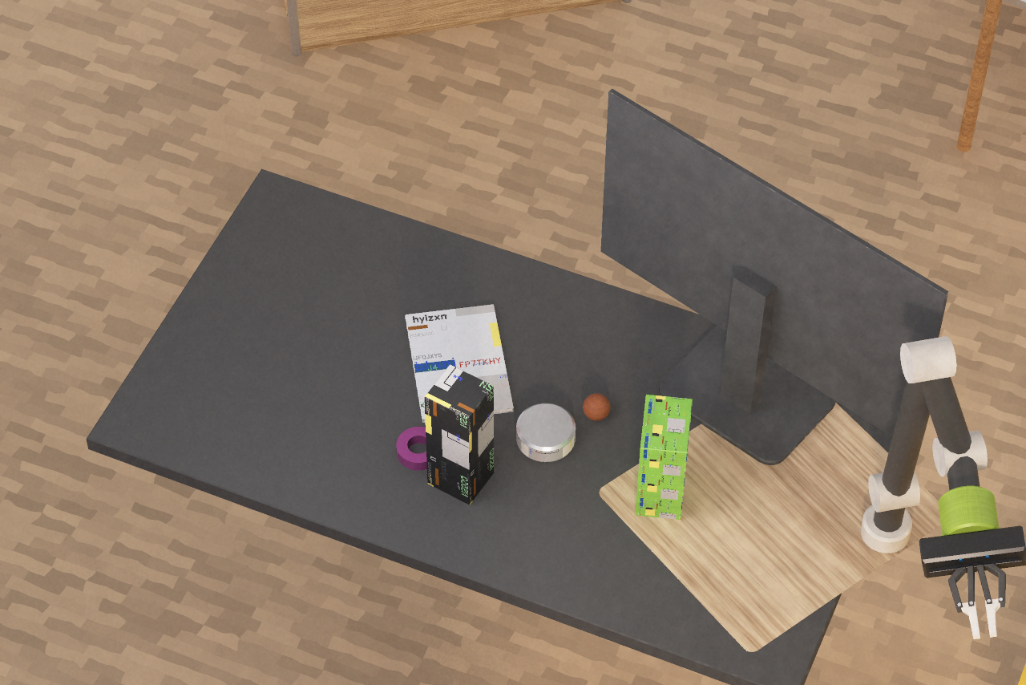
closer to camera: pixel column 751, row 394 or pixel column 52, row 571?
pixel column 751, row 394

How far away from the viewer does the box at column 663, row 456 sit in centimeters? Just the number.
356

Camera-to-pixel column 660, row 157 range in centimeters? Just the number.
357

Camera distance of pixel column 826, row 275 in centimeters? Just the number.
349

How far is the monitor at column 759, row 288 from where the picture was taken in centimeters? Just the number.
358

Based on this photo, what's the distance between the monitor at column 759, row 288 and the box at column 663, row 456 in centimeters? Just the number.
27

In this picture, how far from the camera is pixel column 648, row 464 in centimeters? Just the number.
358

